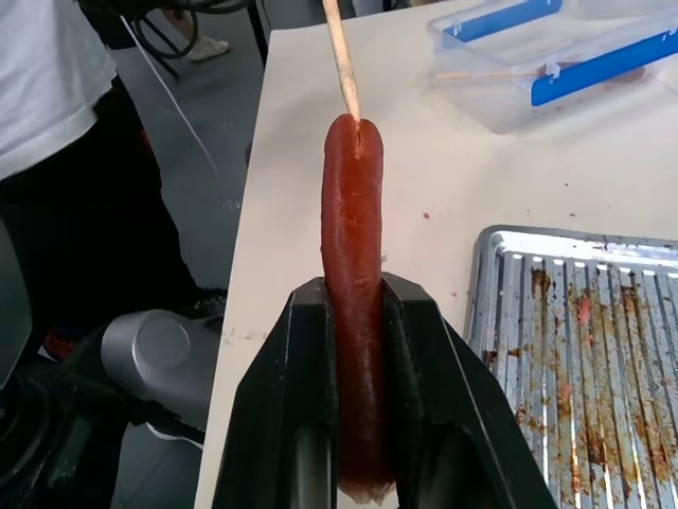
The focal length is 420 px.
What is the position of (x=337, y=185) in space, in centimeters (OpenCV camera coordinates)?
(0.1, -1.5, 9.2)

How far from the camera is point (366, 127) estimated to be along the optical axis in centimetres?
10.1

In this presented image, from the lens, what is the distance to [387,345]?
7.7cm

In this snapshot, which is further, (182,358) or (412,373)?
(182,358)

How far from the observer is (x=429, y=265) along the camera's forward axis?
0.937ft

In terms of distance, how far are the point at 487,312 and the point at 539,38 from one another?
0.394 m

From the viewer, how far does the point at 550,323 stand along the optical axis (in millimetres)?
239

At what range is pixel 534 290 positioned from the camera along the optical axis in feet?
0.837

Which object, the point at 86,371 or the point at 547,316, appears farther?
the point at 86,371

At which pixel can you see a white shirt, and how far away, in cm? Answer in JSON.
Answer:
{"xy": [52, 85], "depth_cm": 47.9}

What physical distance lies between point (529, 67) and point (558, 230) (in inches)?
5.45

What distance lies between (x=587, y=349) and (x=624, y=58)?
0.850ft

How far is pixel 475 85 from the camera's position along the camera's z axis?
17.08 inches

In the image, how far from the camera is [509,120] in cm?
38.4

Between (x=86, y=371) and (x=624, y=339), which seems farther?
(x=86, y=371)

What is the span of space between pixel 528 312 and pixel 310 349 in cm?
21.6

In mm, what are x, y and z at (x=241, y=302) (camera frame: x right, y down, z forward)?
(-62, 33, 281)

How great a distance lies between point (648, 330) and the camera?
0.753 feet

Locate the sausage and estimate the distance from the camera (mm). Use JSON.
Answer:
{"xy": [353, 213], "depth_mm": 89}
